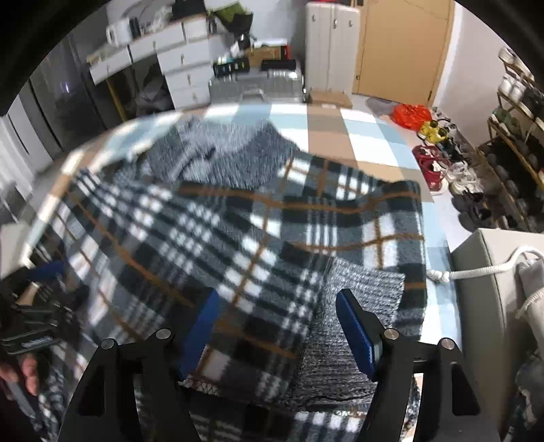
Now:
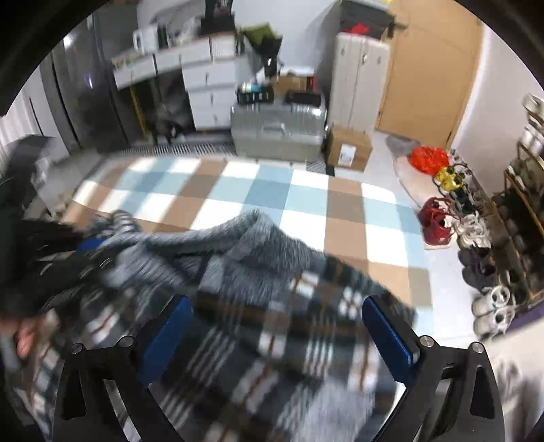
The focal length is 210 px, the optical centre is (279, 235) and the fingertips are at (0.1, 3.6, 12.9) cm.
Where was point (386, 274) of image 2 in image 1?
[376, 169]
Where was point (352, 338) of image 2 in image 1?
[356, 219]
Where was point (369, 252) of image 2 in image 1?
[356, 154]
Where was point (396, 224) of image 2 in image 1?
[381, 136]
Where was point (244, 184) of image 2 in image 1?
[225, 119]
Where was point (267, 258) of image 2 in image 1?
[253, 147]
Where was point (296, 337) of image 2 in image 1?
[293, 218]
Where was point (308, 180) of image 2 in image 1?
[287, 109]
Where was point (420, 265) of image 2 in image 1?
[410, 167]
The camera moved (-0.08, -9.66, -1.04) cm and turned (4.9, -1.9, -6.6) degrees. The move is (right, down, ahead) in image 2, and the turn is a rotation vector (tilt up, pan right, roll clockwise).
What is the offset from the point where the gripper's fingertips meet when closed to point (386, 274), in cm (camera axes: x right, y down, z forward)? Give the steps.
Match in image 1: (376, 169)
Lens distortion: too large to triangulate
Depth by eye ≈ 24.8 cm
Right of the camera ≈ 14.1 cm
Down from the camera ≈ 5.2 cm
From the fingertips = (right, down, depth) - fingertips = (14.1, 5.2, 24.8) - (0.1, 3.6, 12.9) = (14.0, 1.6, 11.9) cm
Between the fingers? no
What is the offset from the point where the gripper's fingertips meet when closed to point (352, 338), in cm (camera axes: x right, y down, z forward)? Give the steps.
Match in image 1: (356, 219)
Lens distortion: too large to triangulate
Depth by eye ≈ 18.7 cm
Right of the camera ≈ 7.4 cm
Down from the camera ≈ 10.4 cm
From the fingertips = (right, down, depth) - fingertips = (7.4, 10.4, 18.7) - (0.1, 3.6, 12.9) = (7.3, 6.8, 5.8) cm
Between the fingers? no
